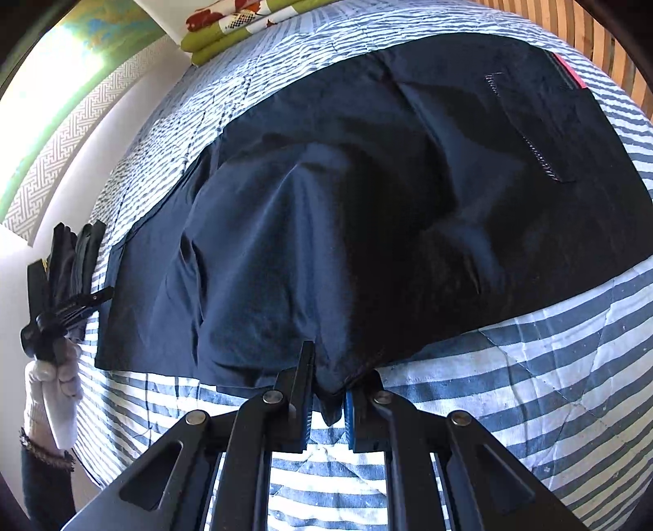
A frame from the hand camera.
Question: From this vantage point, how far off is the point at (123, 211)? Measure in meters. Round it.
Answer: Roughly 0.37 m.

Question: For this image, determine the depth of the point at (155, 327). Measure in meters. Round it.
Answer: Somewhere near 0.20 m.

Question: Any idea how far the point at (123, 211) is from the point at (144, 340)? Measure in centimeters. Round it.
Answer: They're about 35 cm apart.

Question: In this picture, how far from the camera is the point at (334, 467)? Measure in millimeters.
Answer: It's roughly 116 mm from the lens.

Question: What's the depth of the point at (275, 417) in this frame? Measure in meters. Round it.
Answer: I'd say 0.07 m.

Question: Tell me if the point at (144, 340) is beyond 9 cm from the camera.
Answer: Yes.

